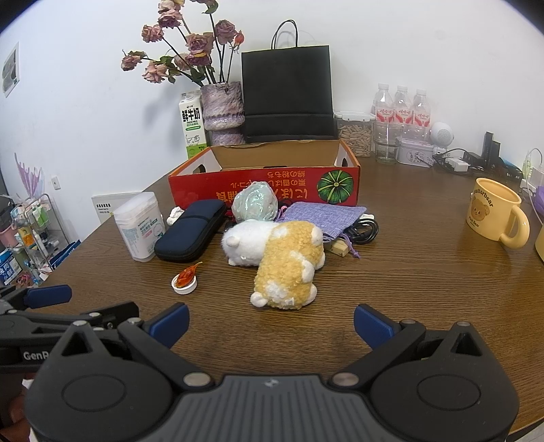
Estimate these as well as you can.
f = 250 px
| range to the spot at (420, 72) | 0.544 metres. |
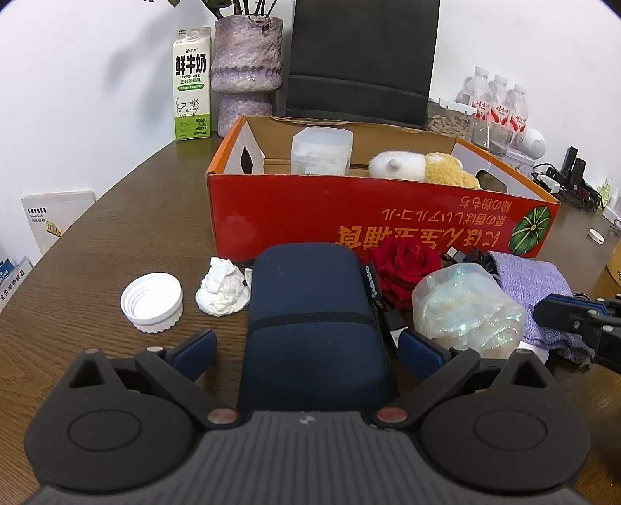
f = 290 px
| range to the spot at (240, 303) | 0.177 metres. |
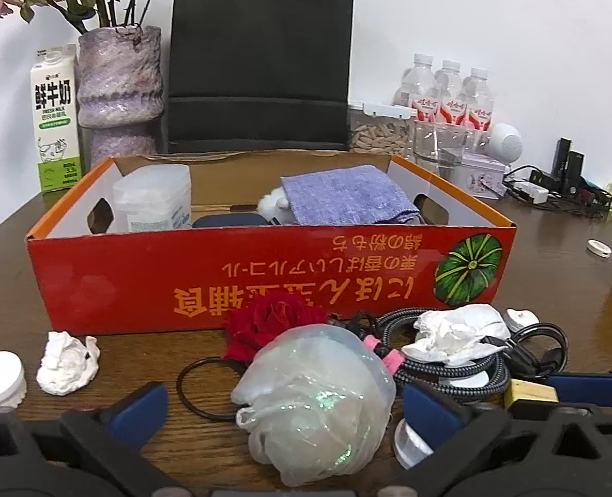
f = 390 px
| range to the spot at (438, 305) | 0.268 metres. |
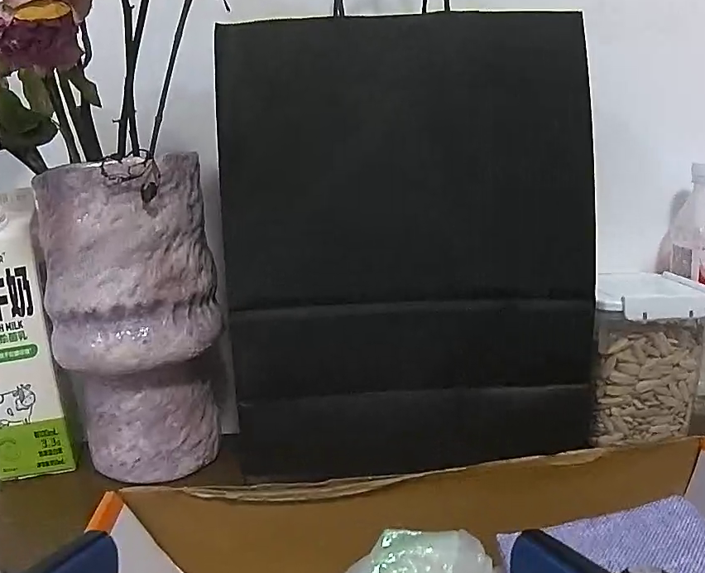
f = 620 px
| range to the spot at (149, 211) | 0.398 metres. |
